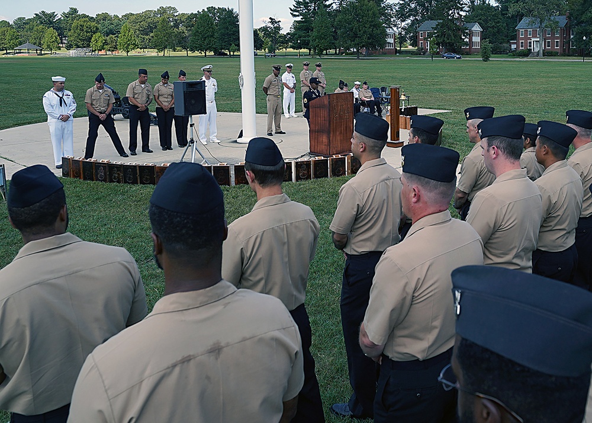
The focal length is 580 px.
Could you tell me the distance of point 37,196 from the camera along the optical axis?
118 inches

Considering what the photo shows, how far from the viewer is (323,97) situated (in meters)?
13.4

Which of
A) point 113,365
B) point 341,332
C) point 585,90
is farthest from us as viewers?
point 585,90

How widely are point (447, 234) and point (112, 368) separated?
6.65 feet

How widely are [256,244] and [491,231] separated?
1746mm

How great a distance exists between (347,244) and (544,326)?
11.6 feet

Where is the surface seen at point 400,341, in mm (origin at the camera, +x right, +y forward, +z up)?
(581, 3244, -722)

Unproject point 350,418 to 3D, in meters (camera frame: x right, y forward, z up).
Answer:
(0.43, 4.62, -1.64)

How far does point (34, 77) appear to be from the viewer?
44.7 m

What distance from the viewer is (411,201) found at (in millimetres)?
3383

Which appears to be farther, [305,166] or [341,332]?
[305,166]

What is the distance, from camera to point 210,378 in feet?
6.52

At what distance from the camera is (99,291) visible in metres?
2.90

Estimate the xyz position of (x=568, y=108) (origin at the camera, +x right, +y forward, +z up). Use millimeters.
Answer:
(10821, 23219, 4086)

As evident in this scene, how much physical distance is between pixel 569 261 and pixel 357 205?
209 centimetres

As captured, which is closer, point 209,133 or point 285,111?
point 209,133

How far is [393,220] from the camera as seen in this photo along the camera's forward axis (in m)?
4.89

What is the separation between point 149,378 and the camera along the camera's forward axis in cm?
190

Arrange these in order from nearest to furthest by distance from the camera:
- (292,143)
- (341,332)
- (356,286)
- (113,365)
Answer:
(113,365)
(356,286)
(341,332)
(292,143)

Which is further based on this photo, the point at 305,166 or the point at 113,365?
the point at 305,166

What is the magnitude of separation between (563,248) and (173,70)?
50353 millimetres

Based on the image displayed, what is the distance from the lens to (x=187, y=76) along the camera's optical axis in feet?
145

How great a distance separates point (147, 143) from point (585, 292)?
1440 centimetres
